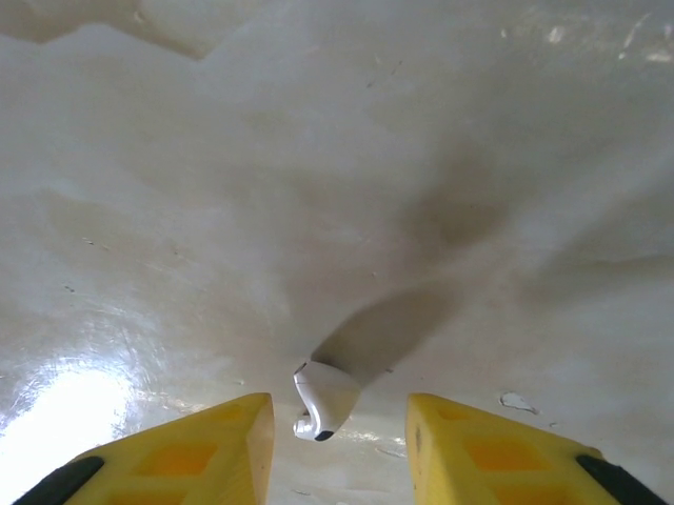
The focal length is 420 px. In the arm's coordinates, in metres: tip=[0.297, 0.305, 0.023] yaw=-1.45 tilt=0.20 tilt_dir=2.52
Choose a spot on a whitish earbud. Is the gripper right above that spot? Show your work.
Whitish earbud: pixel (323, 398)
Spot straight below the gripper: (343, 389)
Error right in the picture ≈ -0.005 m
Error up in the picture ≈ -0.001 m
Picture right, in the arm's axes = (cos(yaw), sin(yaw)) = (cos(-1.45), sin(-1.45)) = (0.121, -0.993)
Picture up, in the arm's axes = (-sin(yaw), cos(yaw)) = (0.993, 0.121)
Move = error right × picture right + error up × picture up = -0.005 × (0.121, -0.993) + (-0.001) × (0.993, 0.121) = (-0.002, 0.005) m
Target = tip + move = (0.297, 0.305) + (-0.002, 0.005) = (0.295, 0.310) m
Length of the move = √((-0.002)² + 0.005²) = 0.005 m
Lined up (within 0.02 m)? 0.005 < 0.02, so yes
